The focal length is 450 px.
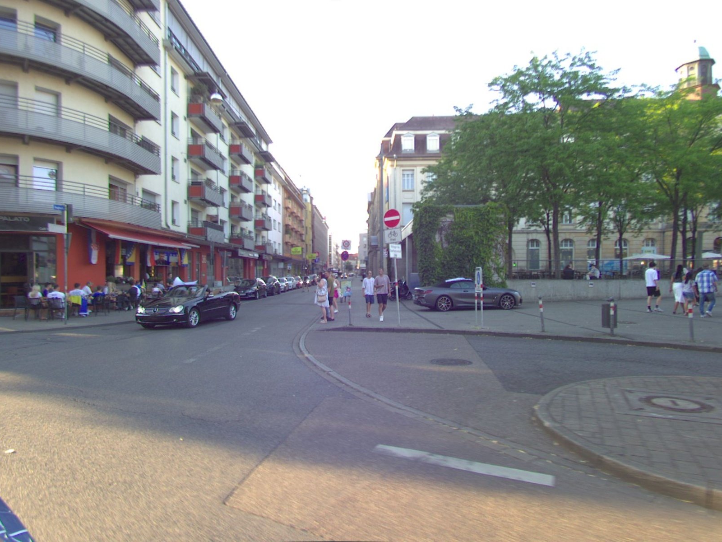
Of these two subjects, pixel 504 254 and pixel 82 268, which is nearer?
pixel 82 268

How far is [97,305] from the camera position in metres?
17.0

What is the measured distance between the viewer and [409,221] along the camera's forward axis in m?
62.7

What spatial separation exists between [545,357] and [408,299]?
60.7 feet

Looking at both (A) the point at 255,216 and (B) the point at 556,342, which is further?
(A) the point at 255,216

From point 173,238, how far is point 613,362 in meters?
24.5

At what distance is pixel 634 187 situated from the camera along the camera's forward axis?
2274cm

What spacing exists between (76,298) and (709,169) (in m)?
28.7

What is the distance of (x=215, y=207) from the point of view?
34.0 meters

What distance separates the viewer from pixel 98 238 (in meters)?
19.7

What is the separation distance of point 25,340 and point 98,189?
10.5 m

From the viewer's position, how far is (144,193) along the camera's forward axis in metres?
24.9

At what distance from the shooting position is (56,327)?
1409 cm

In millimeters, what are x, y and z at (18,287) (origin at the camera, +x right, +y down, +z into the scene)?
(-16084, 763, 20389)

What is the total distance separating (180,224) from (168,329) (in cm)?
1745

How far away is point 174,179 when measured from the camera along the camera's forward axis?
29.3 metres

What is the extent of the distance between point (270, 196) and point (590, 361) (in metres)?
56.7

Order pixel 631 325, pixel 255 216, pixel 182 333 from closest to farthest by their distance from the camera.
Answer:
1. pixel 182 333
2. pixel 631 325
3. pixel 255 216

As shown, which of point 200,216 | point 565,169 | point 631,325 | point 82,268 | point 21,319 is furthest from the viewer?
point 200,216

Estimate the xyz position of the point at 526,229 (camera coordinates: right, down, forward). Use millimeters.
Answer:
(22493, -5477, 62511)

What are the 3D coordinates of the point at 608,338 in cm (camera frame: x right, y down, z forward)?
(599, 160, 1123)

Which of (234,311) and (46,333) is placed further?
(234,311)

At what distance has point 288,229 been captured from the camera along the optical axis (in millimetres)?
73132
